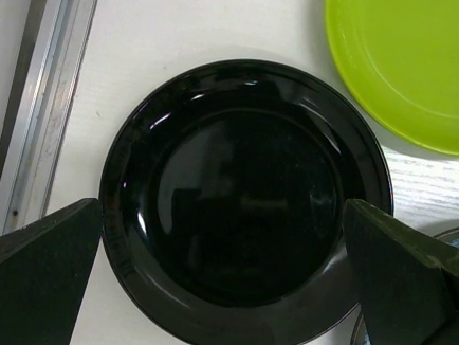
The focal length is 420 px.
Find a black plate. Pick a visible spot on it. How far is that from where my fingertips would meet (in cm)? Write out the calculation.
Where the fingertips would meet: at (226, 208), depth ≈ 14.9 cm
Black plate: at (234, 168), depth ≈ 22.0 cm
Forward = object depth - fingertip depth = 22.0 - 14.9 = 7.1 cm
Right of the fingertips ≈ 0.1 cm
Down from the fingertips ≈ -1.3 cm
Straight-line distance = √(forward² + right² + down²) = √(7.1² + 0.1² + (-1.3)²) = 7.2 cm
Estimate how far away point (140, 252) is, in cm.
21.5
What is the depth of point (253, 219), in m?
0.218
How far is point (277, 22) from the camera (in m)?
0.230
